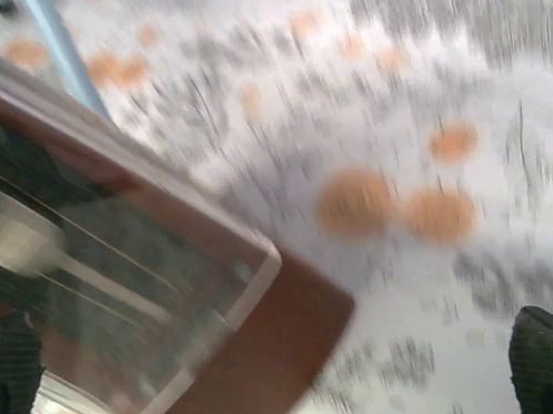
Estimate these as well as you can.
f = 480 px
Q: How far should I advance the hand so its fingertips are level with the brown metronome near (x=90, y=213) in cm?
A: 4 cm
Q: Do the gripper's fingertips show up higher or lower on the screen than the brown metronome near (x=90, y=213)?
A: lower
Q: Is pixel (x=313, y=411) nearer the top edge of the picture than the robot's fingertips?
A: no
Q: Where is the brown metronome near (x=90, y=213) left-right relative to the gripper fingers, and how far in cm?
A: 5 cm to the left
